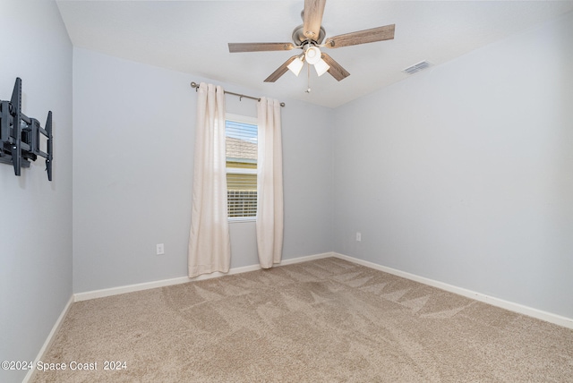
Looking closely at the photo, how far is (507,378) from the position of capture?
4.60 ft

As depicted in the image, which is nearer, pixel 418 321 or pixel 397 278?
pixel 418 321

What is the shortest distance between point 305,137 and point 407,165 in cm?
153

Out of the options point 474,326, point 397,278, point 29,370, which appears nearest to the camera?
point 29,370

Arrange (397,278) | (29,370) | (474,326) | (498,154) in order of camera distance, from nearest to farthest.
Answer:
1. (29,370)
2. (474,326)
3. (498,154)
4. (397,278)

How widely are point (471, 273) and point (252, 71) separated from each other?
3.17m

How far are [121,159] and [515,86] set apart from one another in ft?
12.5

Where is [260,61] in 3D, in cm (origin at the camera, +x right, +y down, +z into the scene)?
(-27, -140, 266)

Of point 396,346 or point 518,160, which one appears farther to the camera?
point 518,160

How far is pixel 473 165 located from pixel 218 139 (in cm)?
276

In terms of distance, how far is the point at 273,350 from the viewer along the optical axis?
165cm

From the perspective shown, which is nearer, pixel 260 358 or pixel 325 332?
pixel 260 358

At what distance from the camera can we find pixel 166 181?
2814 mm

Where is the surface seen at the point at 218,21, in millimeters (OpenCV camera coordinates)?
(-569, -1417, 2066)

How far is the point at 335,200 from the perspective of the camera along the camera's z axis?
4094mm

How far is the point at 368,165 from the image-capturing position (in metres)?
3.55

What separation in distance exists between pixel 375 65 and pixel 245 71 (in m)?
1.46

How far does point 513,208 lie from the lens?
2219 mm

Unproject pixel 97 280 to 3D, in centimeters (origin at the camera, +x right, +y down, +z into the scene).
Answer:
(-189, 89, 248)

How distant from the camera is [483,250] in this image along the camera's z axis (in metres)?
2.40

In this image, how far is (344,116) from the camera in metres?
3.95

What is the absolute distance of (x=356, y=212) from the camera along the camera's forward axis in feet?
12.2

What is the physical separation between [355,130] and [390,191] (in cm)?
109
